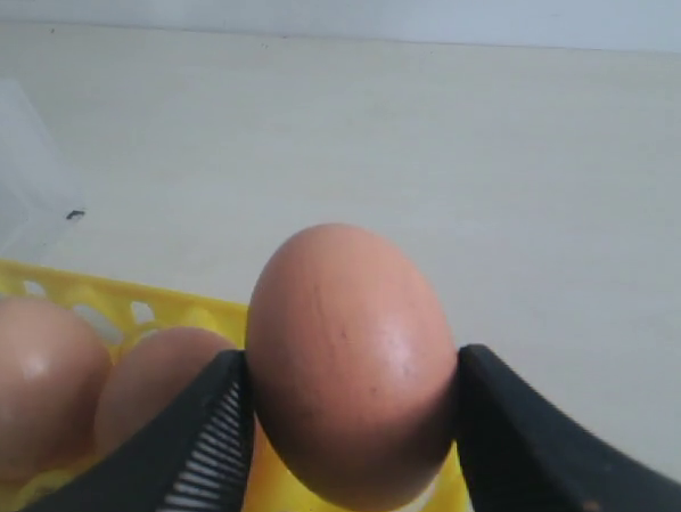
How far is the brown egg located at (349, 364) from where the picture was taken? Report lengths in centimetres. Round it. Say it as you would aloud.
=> Ten centimetres
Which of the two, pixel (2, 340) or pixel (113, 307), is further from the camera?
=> Pixel (113, 307)
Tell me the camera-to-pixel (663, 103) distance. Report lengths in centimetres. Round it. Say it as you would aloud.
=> Thirty-one centimetres
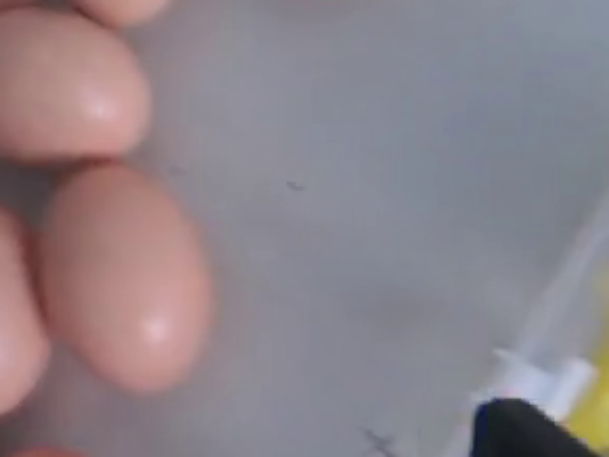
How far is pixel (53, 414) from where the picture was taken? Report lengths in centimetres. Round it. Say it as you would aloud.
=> Twenty-eight centimetres
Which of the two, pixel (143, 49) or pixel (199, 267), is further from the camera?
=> Pixel (143, 49)
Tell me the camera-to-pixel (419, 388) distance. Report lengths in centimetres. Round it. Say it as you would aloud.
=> Twenty-seven centimetres
